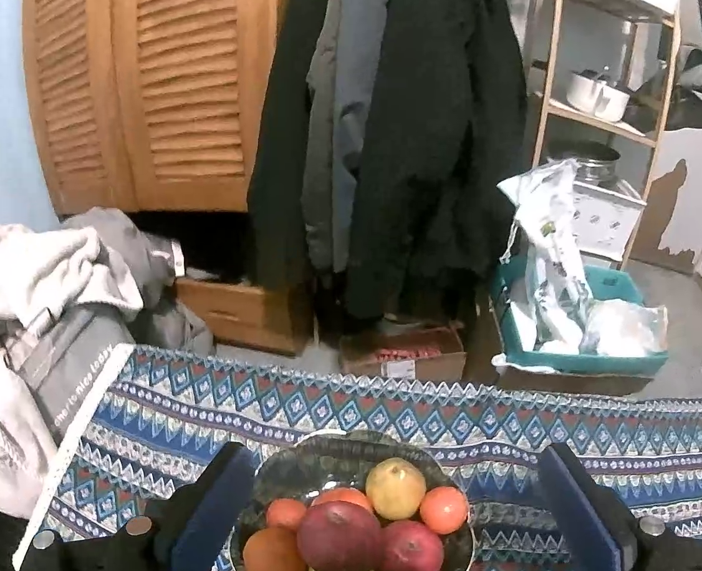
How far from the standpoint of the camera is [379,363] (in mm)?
807

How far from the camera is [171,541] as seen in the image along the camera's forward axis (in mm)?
63

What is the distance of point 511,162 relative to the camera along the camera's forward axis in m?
0.598

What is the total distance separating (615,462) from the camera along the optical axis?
383mm

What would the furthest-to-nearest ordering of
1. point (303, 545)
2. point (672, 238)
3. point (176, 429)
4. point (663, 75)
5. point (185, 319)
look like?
point (672, 238) → point (185, 319) → point (663, 75) → point (176, 429) → point (303, 545)

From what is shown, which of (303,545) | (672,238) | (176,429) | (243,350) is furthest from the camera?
(672,238)

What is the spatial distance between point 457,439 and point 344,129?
1.533 feet

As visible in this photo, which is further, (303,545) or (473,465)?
(473,465)

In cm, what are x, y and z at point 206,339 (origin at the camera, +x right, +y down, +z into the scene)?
(-39.0, 13.3, 97.0)

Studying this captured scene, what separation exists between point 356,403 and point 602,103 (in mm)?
792

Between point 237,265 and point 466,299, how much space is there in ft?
1.941

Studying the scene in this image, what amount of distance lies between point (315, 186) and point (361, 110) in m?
0.147

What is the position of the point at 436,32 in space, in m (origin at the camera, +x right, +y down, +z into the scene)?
(0.112, -0.385, 0.474)

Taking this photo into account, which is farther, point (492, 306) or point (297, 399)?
point (492, 306)

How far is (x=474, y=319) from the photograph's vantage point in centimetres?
82.8

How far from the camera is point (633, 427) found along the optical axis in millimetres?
406

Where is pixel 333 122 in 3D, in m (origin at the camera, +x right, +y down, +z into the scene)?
(-0.031, -0.250, 0.551)

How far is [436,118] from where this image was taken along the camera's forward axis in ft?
1.717

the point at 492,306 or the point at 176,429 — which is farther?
the point at 492,306

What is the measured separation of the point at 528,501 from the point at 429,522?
0.137 metres

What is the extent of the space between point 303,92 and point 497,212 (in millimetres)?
377

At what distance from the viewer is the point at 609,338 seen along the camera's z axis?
1.953ft

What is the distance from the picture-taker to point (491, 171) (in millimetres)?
591
